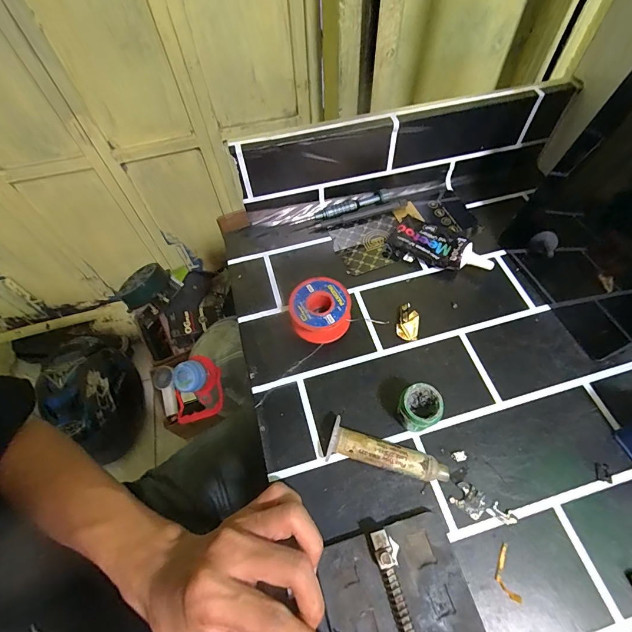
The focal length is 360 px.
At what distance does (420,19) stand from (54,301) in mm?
1267

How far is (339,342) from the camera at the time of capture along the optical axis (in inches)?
12.65

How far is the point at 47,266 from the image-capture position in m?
1.074

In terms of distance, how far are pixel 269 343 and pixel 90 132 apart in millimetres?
765

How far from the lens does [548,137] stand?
389 millimetres

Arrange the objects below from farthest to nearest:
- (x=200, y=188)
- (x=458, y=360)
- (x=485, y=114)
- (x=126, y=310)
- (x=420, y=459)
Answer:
1. (x=126, y=310)
2. (x=200, y=188)
3. (x=485, y=114)
4. (x=458, y=360)
5. (x=420, y=459)

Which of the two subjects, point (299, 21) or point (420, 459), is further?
point (299, 21)

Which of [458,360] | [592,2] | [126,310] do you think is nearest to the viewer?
[458,360]

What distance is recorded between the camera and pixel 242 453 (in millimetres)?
499

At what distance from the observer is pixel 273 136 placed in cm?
32.4

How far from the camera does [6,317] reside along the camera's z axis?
116.5 centimetres

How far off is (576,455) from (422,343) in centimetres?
13.8

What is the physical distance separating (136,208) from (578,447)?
1.076m

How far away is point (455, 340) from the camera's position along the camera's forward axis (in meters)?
0.320

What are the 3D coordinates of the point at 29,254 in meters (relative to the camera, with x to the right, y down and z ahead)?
(-0.813, -0.176, 1.026)

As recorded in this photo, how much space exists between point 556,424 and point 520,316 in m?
0.098

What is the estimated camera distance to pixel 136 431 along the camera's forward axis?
1.036 metres

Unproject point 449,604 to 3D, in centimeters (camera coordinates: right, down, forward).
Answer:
(8.2, 17.8, 22.3)

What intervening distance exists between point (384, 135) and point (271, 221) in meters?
0.144

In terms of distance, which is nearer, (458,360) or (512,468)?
(512,468)

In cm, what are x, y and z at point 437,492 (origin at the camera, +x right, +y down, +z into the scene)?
(8.8, 12.7, 26.0)

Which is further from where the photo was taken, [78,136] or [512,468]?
[78,136]

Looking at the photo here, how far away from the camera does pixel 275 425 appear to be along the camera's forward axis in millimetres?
289
